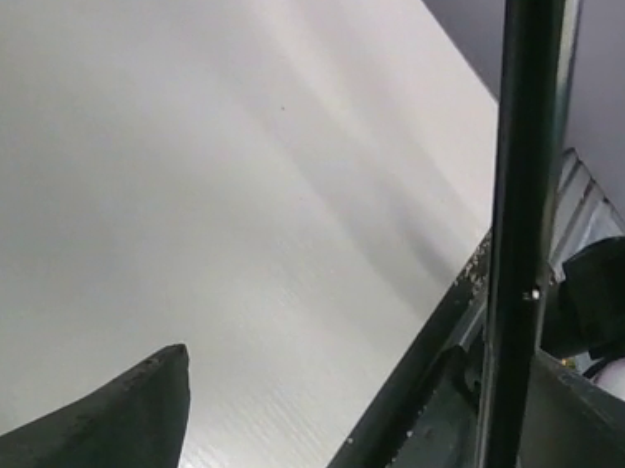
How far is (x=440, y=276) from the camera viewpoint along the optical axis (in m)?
0.529

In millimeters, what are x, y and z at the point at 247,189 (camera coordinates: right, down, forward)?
(-44, -30, 444)

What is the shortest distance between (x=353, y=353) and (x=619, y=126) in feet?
1.539

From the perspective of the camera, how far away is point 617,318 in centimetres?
43.8

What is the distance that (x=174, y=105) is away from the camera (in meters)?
0.437

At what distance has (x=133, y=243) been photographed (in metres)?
0.377

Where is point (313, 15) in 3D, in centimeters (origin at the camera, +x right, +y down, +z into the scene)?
(0.2, -18.7, 56.7)

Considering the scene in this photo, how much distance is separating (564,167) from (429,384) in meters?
0.381

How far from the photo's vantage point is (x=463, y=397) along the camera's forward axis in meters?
0.477

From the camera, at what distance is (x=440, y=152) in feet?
1.965

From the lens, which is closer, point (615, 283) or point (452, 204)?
point (615, 283)

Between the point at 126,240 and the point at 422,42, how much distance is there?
1.341ft

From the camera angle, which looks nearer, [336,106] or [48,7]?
[48,7]

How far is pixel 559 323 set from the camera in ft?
1.576

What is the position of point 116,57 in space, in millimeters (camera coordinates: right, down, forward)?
(-123, -112, 424)

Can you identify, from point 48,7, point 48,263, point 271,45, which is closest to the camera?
point 48,263

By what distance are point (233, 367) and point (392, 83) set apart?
0.328m

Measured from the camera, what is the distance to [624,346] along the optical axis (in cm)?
44.9

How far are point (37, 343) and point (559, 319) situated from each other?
1.188ft

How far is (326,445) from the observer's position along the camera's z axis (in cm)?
39.7

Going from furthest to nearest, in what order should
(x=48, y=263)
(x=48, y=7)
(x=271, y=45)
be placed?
(x=271, y=45) > (x=48, y=7) > (x=48, y=263)

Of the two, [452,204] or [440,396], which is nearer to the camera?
[440,396]

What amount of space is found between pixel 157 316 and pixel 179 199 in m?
0.079
